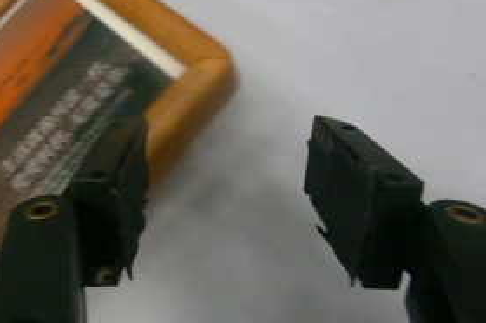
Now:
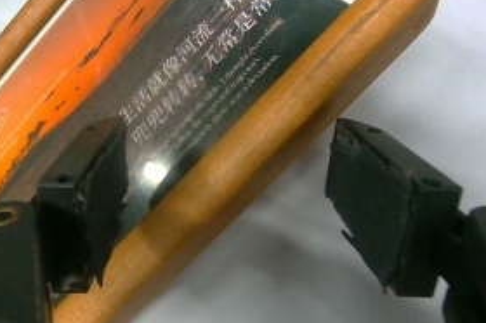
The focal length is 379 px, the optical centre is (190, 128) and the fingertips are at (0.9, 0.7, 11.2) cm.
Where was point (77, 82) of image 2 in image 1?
out of view
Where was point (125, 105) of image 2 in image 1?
[9, 156]
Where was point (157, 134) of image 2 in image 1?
[33, 181]
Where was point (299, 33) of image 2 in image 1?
[142, 102]
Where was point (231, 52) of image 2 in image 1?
[93, 114]
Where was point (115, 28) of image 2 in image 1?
[1, 91]
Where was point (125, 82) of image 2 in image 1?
[9, 137]
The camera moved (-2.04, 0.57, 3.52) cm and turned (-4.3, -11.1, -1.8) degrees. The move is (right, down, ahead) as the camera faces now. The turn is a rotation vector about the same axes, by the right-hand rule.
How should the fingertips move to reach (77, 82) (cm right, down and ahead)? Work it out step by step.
Same point in image 1: out of view, so can't triangulate
Depth ~ 13.6 cm
Right of the camera = (x - centre x) * depth / focal length = (77 - 190) * 13.6 / 379 = -4.1 cm
Down from the camera = (y - centre y) * depth / focal length = (82 - 128) * 13.6 / 379 = -1.7 cm
Offset = (right, down, depth) - fingertips = (-4.1, -1.7, 13.6) - (0.9, 0.7, 11.2) = (-5.0, -2.4, 2.4) cm
Between the fingers? no
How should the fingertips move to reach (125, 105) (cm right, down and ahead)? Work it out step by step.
Same point in image 1: (9, 156)
Lens distortion: small
Corrected for the turn = (9, 156) rotated by (4.3, 11.1, 1.8) degrees = (92, 122)
Parallax in x = 92 - 125 = -33 px
Pixels from centre = 92 - 190 = -98 px
Depth = (focal length * move right - pixels from centre * move ahead) / parallax = (379 * (-2.04) - (-98) * 3.52) / (-33) = (-773.16 - (-344.96)) / (-33) = -428.2 / (-33) = 13.0 cm
Right of the camera = (x - centre x) * depth / focal length = (125 - 190) * 13.0 / 379 = -2.2 cm
Down from the camera = (y - centre y) * depth / focal length = (105 - 128) * 13.0 / 379 = -0.8 cm
Offset = (right, down, depth) - fingertips = (-2.2, -0.8, 13.0) - (0.9, 0.7, 11.2) = (-3.1, -1.5, 1.8) cm
Between the fingers? no
